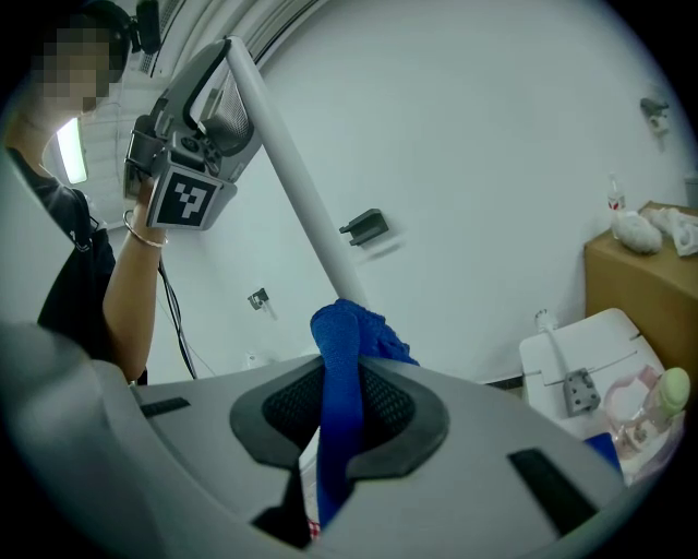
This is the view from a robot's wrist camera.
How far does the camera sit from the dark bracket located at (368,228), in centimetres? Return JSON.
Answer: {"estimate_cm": 66.2}
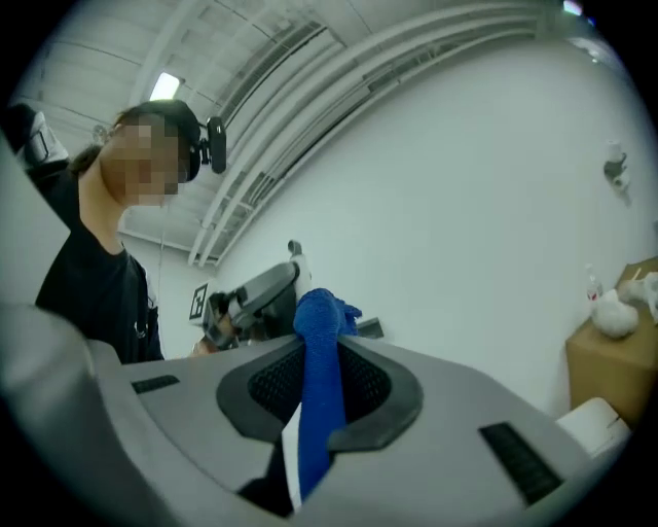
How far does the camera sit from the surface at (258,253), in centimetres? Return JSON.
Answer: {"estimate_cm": 158.1}
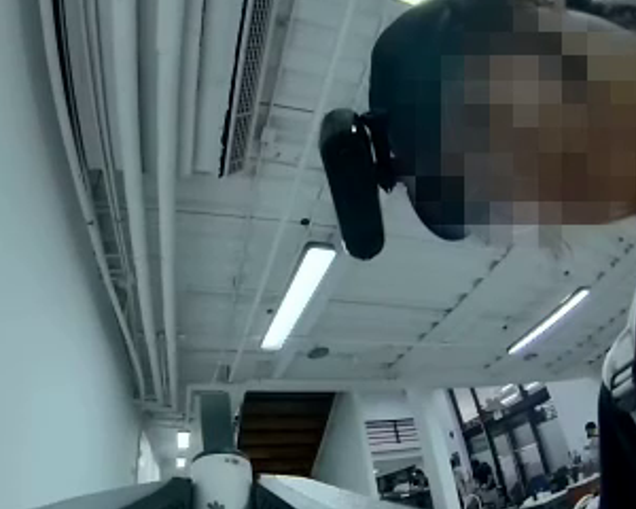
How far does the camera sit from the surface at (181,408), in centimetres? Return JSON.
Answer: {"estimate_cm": 347.1}
